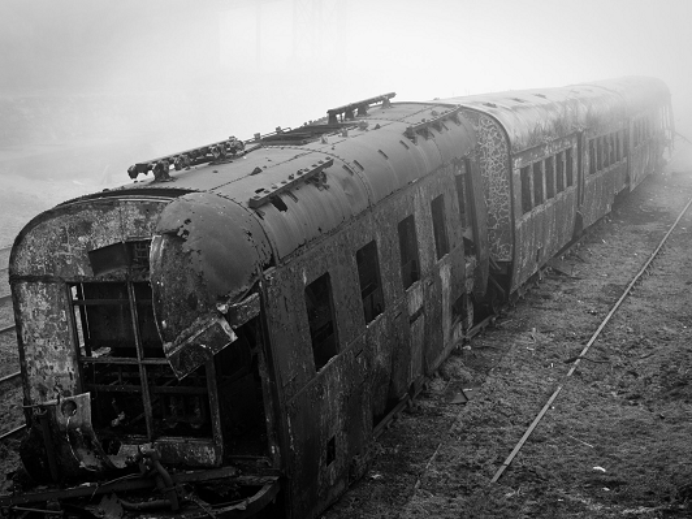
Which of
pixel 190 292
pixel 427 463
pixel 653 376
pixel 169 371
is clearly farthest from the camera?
pixel 653 376

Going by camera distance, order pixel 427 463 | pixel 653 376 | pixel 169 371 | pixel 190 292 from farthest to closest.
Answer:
1. pixel 653 376
2. pixel 427 463
3. pixel 169 371
4. pixel 190 292

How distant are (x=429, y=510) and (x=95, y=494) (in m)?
3.11

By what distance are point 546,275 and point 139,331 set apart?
37.3ft

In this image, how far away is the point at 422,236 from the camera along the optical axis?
9.70m

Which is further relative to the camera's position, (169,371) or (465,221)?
(465,221)

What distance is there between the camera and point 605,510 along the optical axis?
7.53m

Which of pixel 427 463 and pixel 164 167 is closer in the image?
pixel 164 167

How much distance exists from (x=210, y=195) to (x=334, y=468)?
9.21 ft

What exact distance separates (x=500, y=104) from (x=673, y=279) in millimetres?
5406

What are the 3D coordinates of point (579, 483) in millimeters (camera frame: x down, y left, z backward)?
(2257, -2356, -8161)

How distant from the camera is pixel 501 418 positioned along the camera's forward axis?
9.88m

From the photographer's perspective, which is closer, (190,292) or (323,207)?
(190,292)

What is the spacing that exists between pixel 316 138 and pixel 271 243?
3397 millimetres

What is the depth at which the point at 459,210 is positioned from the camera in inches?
461

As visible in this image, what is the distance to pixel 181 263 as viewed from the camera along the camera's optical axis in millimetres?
5740

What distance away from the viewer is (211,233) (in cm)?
592

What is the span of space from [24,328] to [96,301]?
79 cm

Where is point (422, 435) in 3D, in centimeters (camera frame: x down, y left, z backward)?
(201, -87, -928)

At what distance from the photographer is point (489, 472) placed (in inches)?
334

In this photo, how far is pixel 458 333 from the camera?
1155 cm

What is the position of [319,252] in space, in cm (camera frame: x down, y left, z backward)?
(-6, 23, -714)

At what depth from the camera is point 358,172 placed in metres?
8.36
